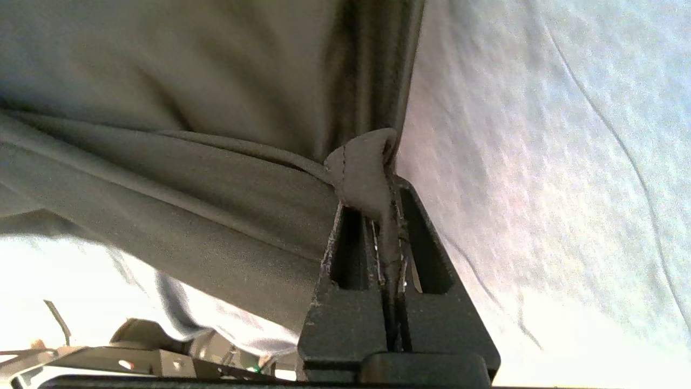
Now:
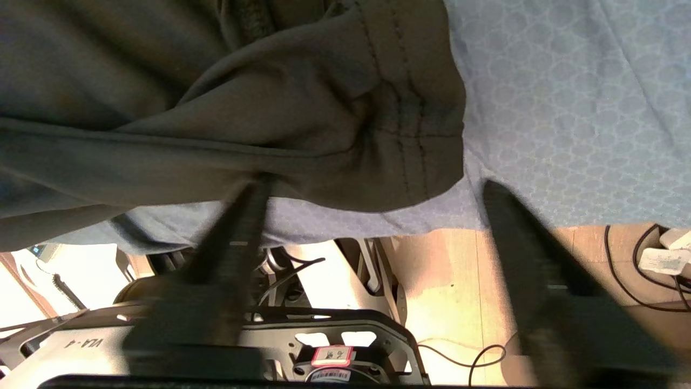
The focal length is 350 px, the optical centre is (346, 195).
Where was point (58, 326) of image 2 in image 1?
[53, 361]
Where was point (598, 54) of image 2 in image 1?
[657, 299]
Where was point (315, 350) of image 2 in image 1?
out of view
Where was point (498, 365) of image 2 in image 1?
out of view
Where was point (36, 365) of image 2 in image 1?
out of view
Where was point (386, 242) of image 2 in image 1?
hidden
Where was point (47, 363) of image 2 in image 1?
out of view
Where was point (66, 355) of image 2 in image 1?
out of view
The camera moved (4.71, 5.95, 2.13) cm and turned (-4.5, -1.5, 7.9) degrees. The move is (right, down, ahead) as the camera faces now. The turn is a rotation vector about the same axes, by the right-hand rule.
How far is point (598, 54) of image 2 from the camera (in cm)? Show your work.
Match in image 1: (657, 299)
Lens distortion: small
Without the rotation = (657, 299) rotated by (4.5, 1.5, -7.9) degrees = (678, 228)
Disparity in y = 228 - 54 = 174 px
Pixels from centre = 228 - 195 = 33 px
Depth = (focal length · move down - pixels from centre · move ahead) / disparity = (350 · 5.95 - 33 · 2.13) / 174 = (2082.5 - 70.29) / 174 = 2012.21 / 174 = 11.6 cm
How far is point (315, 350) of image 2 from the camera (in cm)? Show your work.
Match in image 1: out of view, so can't triangulate
Depth by eye ≈ 35.1 cm
